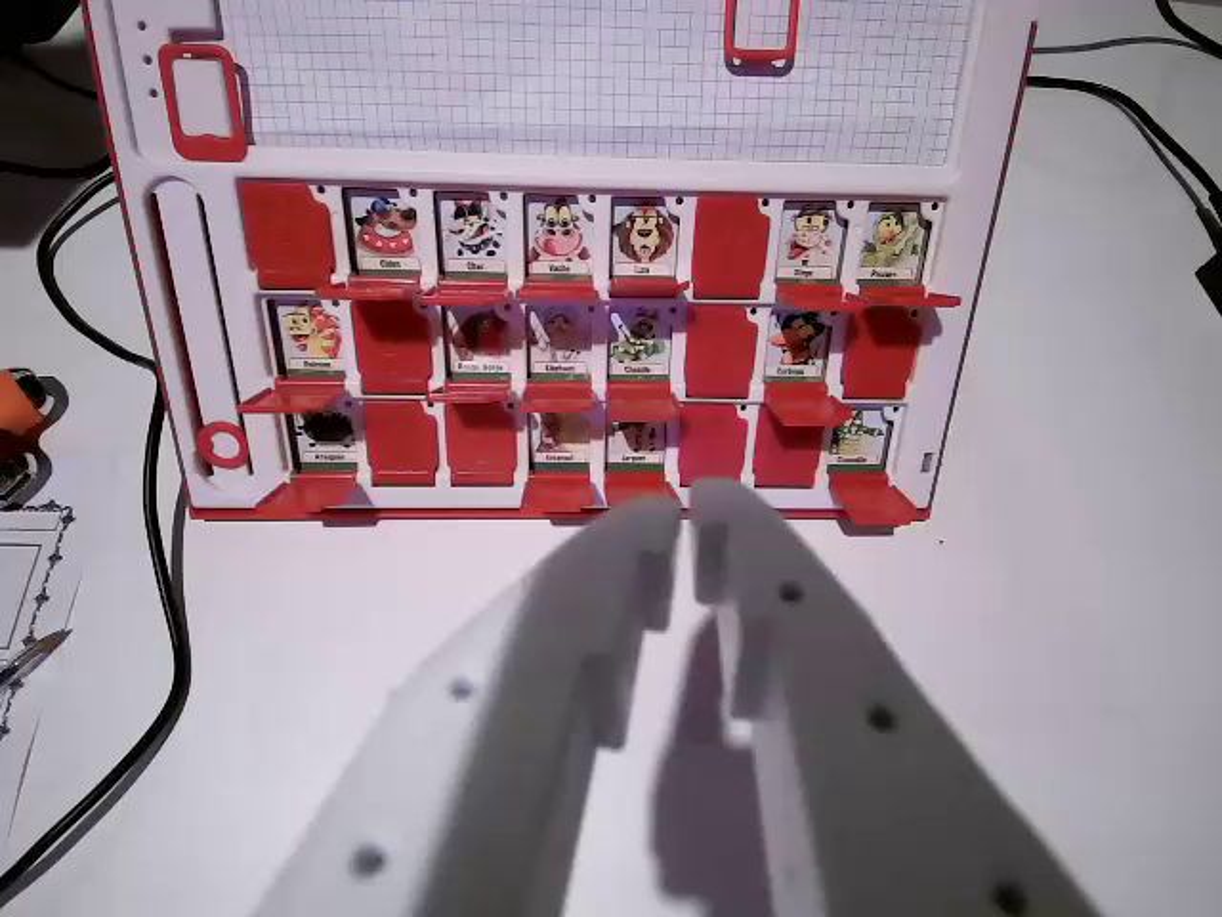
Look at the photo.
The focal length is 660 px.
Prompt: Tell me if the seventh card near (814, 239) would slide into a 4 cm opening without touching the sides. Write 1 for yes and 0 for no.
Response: 1

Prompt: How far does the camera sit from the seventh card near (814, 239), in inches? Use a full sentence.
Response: Along the camera's viewing axis, the seventh card near (814, 239) is 9.8 in out.

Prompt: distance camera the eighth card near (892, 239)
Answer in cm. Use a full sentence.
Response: From where the picture was taken, the eighth card near (892, 239) is about 25.0 cm away.

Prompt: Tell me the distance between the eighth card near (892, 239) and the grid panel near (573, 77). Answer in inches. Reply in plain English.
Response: Straight-line distance, the eighth card near (892, 239) to the grid panel near (573, 77): 5.1 in.

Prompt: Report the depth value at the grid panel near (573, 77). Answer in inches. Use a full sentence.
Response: The grid panel near (573, 77) is at a depth of 8.7 in.

